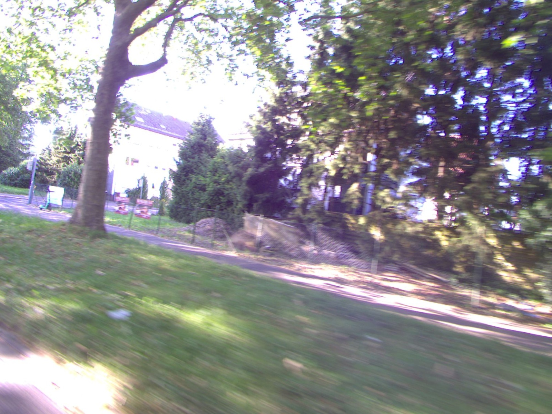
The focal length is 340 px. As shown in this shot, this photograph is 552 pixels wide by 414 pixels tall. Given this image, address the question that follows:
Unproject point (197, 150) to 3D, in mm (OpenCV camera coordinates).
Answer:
(-5828, -4004, 25746)

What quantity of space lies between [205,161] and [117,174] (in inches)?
1044

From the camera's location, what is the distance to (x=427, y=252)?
1223cm

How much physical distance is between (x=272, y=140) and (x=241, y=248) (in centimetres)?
720

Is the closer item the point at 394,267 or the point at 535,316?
the point at 535,316

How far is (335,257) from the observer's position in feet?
49.6

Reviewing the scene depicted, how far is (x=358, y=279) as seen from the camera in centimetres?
1043

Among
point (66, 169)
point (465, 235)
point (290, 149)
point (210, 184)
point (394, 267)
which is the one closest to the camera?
point (465, 235)

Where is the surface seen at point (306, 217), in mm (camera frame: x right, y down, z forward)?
(1393, 478, 15316)

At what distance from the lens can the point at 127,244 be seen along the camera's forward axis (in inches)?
348

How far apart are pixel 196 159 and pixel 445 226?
17913 millimetres

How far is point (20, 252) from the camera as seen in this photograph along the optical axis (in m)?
6.17

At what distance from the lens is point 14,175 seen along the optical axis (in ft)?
168

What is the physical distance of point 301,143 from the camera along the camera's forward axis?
17256 mm

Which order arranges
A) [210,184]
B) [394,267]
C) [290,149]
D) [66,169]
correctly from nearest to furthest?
[394,267], [290,149], [210,184], [66,169]

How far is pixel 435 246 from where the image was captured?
1188 cm

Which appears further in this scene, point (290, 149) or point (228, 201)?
point (228, 201)

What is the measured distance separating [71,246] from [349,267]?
870 cm

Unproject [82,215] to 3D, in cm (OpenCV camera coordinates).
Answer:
(-515, 22, 929)

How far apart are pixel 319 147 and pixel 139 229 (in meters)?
9.75

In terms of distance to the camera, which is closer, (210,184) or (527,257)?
(527,257)

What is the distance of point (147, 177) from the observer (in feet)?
161

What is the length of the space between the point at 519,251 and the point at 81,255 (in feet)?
40.8
